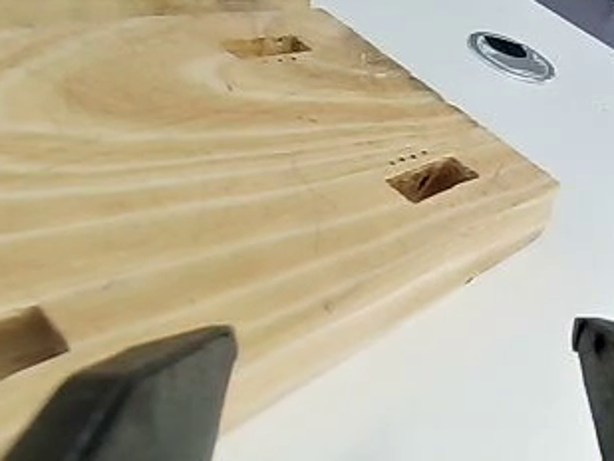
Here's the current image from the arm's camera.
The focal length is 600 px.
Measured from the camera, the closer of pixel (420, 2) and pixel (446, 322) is pixel (446, 322).
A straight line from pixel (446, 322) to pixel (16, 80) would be 0.143 meters long.
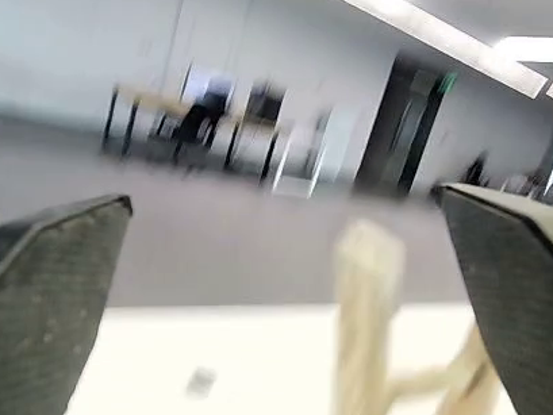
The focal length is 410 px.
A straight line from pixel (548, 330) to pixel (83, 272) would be 0.079 meters long.
